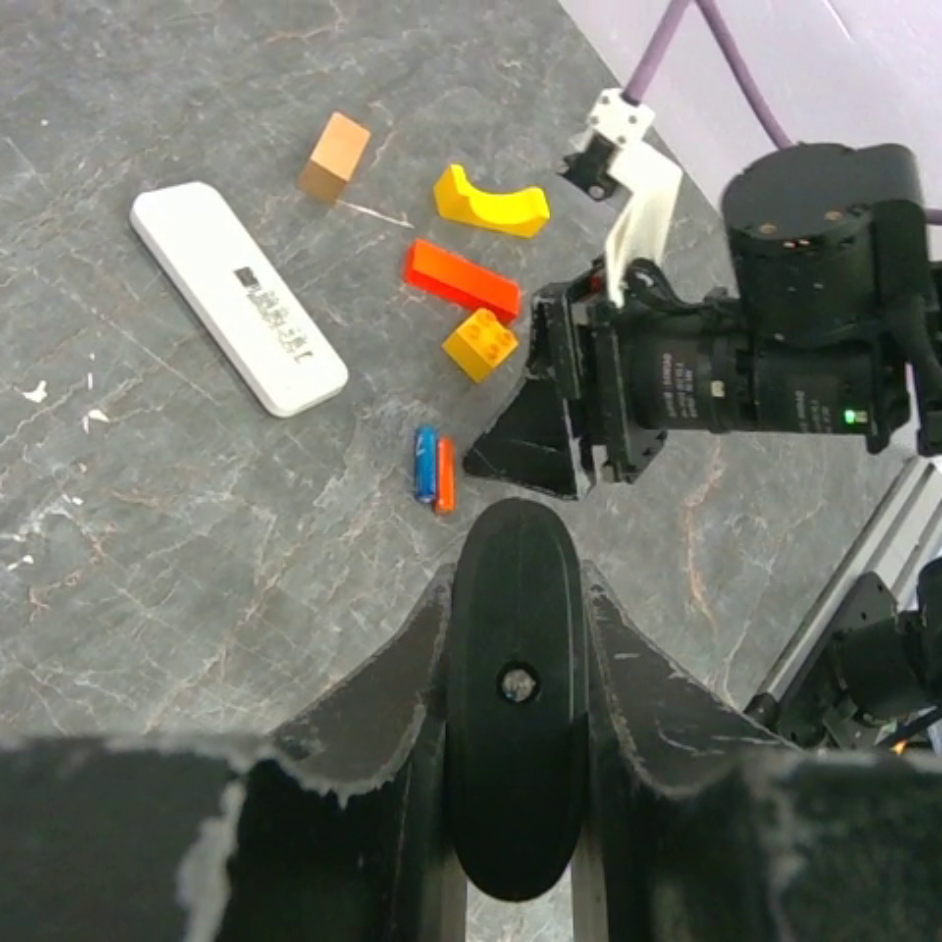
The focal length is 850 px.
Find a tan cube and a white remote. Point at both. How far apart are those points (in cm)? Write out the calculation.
Tan cube: pixel (342, 146), depth ~ 49.7 cm
White remote: pixel (191, 230), depth ~ 41.9 cm
Offset in the image plane ~ 9.2 cm
Depth offset = 49.7 - 41.9 = 7.8 cm
Distance = sqrt(offset in the image plane**2 + depth offset**2) = sqrt(9.2**2 + 7.8**2) = 12.1 cm
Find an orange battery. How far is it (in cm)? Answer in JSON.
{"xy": [446, 442], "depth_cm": 46.8}
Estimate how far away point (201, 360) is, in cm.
41.3
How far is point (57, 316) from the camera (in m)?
0.38
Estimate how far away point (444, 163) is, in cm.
58.4
